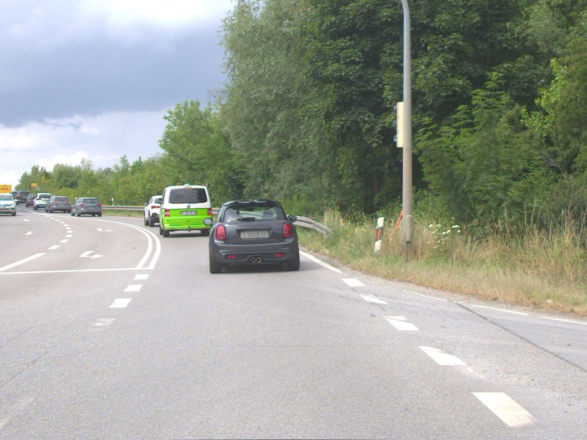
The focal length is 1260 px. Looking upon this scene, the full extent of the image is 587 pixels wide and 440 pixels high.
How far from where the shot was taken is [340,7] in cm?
3774

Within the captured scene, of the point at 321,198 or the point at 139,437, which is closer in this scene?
the point at 139,437

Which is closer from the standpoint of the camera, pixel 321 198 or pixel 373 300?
pixel 373 300

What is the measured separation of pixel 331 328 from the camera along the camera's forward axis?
1451 centimetres

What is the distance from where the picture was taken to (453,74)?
113ft

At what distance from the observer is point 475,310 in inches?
652

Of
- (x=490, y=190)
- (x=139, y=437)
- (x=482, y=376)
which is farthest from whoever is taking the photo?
(x=490, y=190)

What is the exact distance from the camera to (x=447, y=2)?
35.1m

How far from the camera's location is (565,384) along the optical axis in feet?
33.9

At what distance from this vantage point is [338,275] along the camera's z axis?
22618mm

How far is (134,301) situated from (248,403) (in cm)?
897

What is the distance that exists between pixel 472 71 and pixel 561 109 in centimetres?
374

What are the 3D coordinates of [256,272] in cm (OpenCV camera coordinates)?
(-71, 100, 2398)

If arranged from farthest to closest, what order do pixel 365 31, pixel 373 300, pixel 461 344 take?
pixel 365 31, pixel 373 300, pixel 461 344

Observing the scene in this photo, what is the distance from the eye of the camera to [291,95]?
46.9 metres

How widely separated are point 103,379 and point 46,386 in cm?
60

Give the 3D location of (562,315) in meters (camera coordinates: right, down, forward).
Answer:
(3.46, 1.22, 16.20)

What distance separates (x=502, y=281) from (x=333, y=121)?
25.5 metres

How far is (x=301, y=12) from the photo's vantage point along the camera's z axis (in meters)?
41.1

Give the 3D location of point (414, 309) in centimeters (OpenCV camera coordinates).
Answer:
(160, 118, 1663)

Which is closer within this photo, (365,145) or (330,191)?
(365,145)

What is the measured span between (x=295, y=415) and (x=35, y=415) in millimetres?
1822

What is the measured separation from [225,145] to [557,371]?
65719 mm
